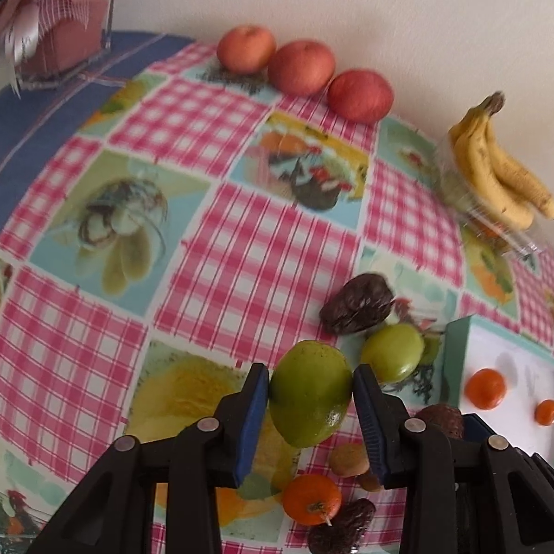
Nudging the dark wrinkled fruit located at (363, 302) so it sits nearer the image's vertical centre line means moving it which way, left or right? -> Left
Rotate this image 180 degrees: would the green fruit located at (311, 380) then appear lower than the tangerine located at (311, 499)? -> Yes
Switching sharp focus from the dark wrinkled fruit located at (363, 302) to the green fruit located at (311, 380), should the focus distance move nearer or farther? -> Nearer
